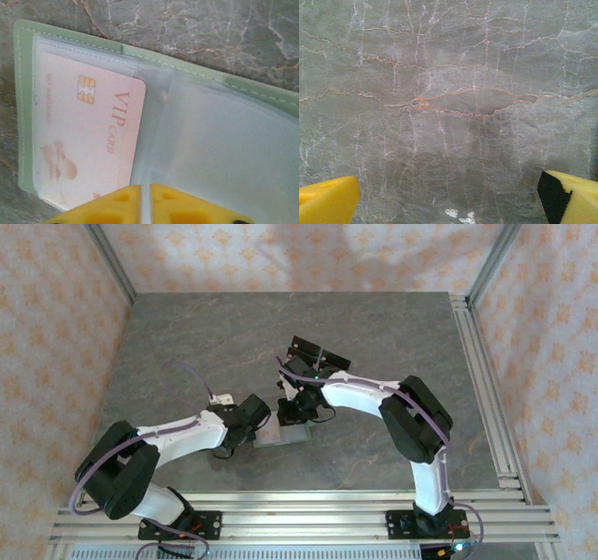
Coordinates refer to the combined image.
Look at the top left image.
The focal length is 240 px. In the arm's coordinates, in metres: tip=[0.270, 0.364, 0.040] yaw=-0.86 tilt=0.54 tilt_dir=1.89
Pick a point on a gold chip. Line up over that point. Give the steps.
Gold chip: pixel (86, 88)
Where the gripper would land: (164, 172)
Offset right in the picture ≈ -0.041 m
Offset up in the picture ≈ 0.035 m
Picture right, in the arm's axes = (cos(yaw), sin(yaw)) = (cos(-0.86), sin(-0.86)) = (0.652, -0.758)
Picture up, in the arm's axes = (-sin(yaw), cos(yaw)) = (0.758, 0.652)
Move = offset right × picture right + offset up × picture up = -0.041 × (0.652, -0.758) + 0.035 × (0.758, 0.652) = (0.000, 0.054) m
New position = tip + move = (0.270, 0.364) + (0.000, 0.054) = (0.270, 0.418) m
Distance to move = √(0.000² + 0.054²) = 0.054 m
Lined up before moving (within 0.02 m)? 0.054 ≥ 0.02, so no
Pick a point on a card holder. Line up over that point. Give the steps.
Card holder: pixel (25, 105)
Where the gripper would land: (164, 172)
Offset right in the picture ≈ -0.089 m
Offset up in the picture ≈ 0.020 m
Picture right, in the arm's axes = (cos(yaw), sin(yaw)) = (cos(-0.86), sin(-0.86)) = (0.652, -0.758)
Picture up, in the arm's axes = (-sin(yaw), cos(yaw)) = (0.758, 0.652)
Move = offset right × picture right + offset up × picture up = -0.089 × (0.652, -0.758) + 0.020 × (0.758, 0.652) = (-0.043, 0.081) m
New position = tip + move = (0.270, 0.364) + (-0.043, 0.081) = (0.227, 0.445) m
Distance to move = √((-0.043)² + 0.081²) = 0.092 m
Lined up before moving (within 0.02 m)? 0.092 ≥ 0.02, so no
